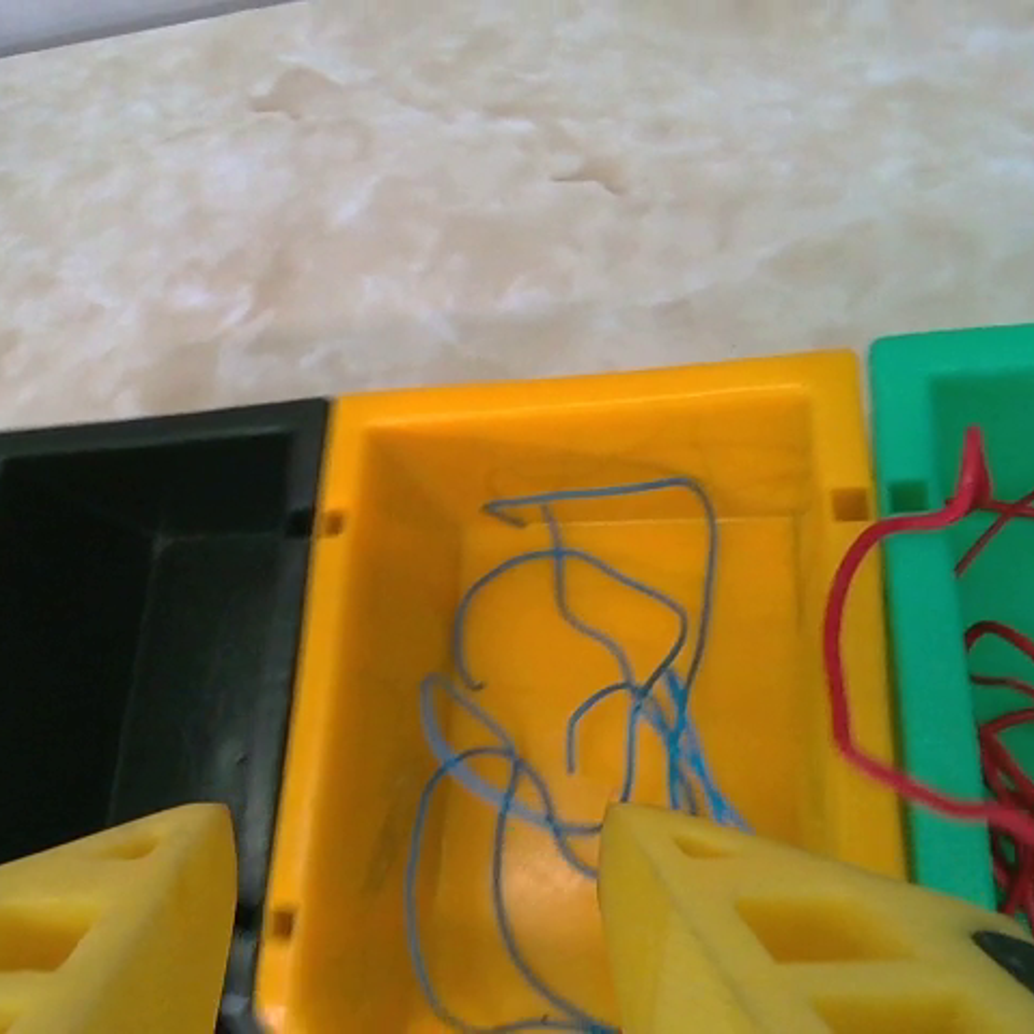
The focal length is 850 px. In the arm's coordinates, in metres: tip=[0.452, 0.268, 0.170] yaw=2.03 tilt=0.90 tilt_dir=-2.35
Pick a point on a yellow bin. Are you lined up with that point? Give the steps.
Yellow bin: at (584, 388)
Spot straight below the gripper: (633, 855)
Error right in the image ≈ 0.011 m (measured in the arm's xy plane; from this camera angle, the point appears left of the landing spot)
Error up in the image ≈ 0.098 m
Image right, in the arm's axes = (cos(yaw), sin(yaw)) = (cos(2.03), sin(2.03)) = (-0.443, 0.896)
Image up, in the arm's axes = (-sin(yaw), cos(yaw)) = (-0.896, -0.443)
Move = error right × image right + error up × image up = 0.011 × (-0.443, 0.896) + 0.098 × (-0.896, -0.443) = (-0.093, -0.034) m
Target = tip + move = (0.452, 0.268) + (-0.093, -0.034) = (0.359, 0.234) m
Length of the move = √((-0.093)² + (-0.034)²) = 0.099 m
Lined up (within 0.02 m)? 0.099 ≥ 0.02, so no
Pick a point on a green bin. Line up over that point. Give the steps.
Green bin: at (994, 339)
Spot straight below the gripper: (633, 855)
Error right in the image ≈ 0.090 m
Error up in the image ≈ 0.092 m
Image right, in the arm's axes = (cos(yaw), sin(yaw)) = (cos(2.03), sin(2.03)) = (-0.443, 0.896)
Image up, in the arm's axes = (-sin(yaw), cos(yaw)) = (-0.896, -0.443)
Move = error right × image right + error up × image up = 0.090 × (-0.443, 0.896) + 0.092 × (-0.896, -0.443) = (-0.122, 0.040) m
Target = tip + move = (0.452, 0.268) + (-0.122, 0.040) = (0.330, 0.308) m
Length of the move = √((-0.122)² + 0.040²) = 0.128 m
Lined up before the move (within 0.02 m)? 0.128 ≥ 0.02, so no
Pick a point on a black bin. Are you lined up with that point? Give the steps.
Black bin: at (67, 649)
Spot straight below the gripper: (633, 855)
Error right in the image ≈ -0.168 m
Error up in the image ≈ 0.063 m
Image right, in the arm's axes = (cos(yaw), sin(yaw)) = (cos(2.03), sin(2.03)) = (-0.443, 0.896)
Image up, in the arm's axes = (-sin(yaw), cos(yaw)) = (-0.896, -0.443)
Move = error right × image right + error up × image up = -0.168 × (-0.443, 0.896) + 0.063 × (-0.896, -0.443) = (0.018, -0.178) m
Target = tip + move = (0.452, 0.268) + (0.018, -0.178) = (0.470, 0.090) m
Length of the move = √(0.018² + (-0.178)²) = 0.179 m
Lined up (within 0.02 m)? 0.179 ≥ 0.02, so no
